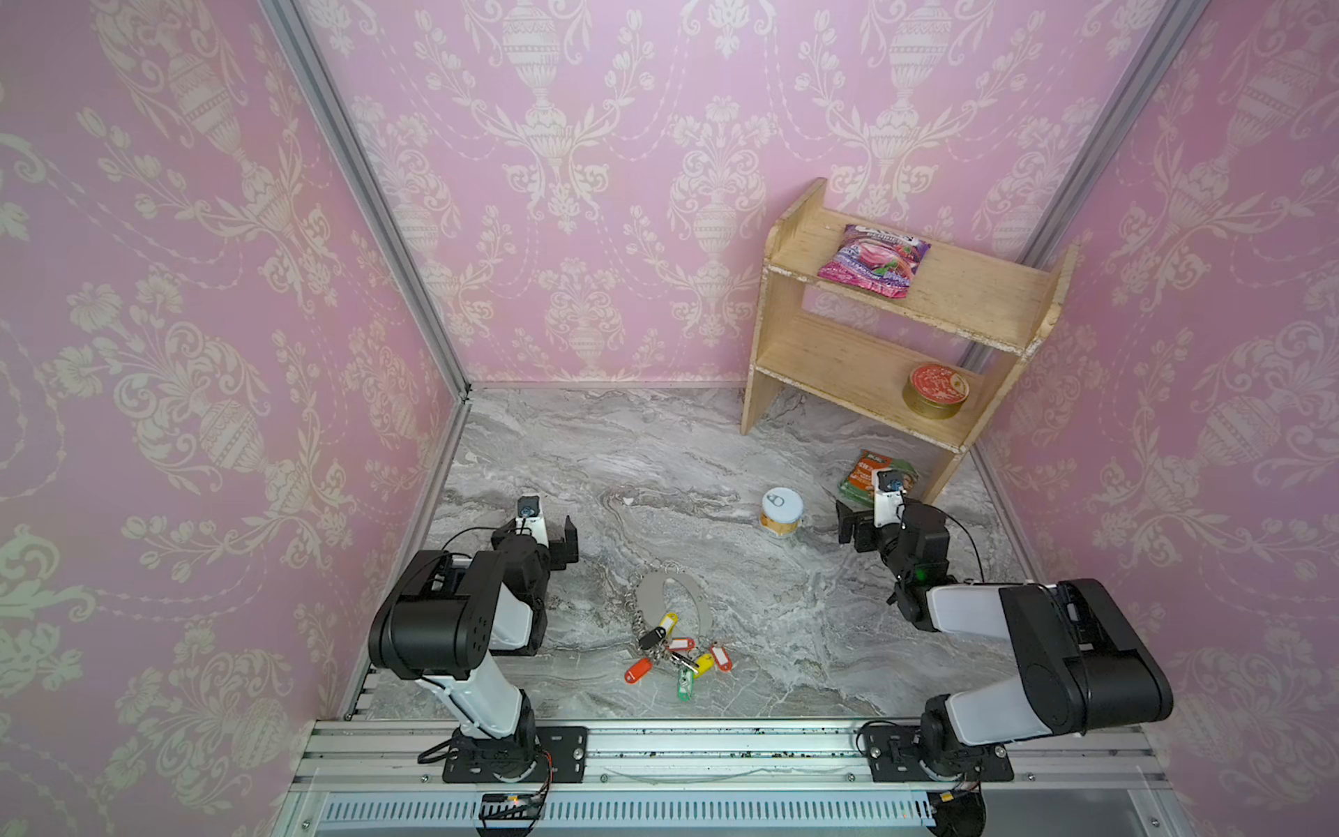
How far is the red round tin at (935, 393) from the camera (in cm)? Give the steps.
True size ≈ 10.2 cm
Edges: (928, 420), (942, 366)
Apparent size = sqrt((942 - 928)^2 + (420 - 366)^2) = 56 px
Focal length ≈ 520 px
Distance from the camera = focal length * true size / apparent size = 520 * 10.2 / 56 = 94.7 cm
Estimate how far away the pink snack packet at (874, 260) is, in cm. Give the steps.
True size ≈ 12.3 cm
Edges: (834, 248), (914, 271)
Apparent size = sqrt((914 - 834)^2 + (271 - 248)^2) = 83 px
Distance from the camera = focal length * true size / apparent size = 520 * 12.3 / 83 = 77.1 cm
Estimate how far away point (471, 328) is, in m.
1.152
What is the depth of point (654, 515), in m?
1.009
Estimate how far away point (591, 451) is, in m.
1.113
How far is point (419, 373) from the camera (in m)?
1.118
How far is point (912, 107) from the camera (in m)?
0.815
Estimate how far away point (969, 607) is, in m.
0.603
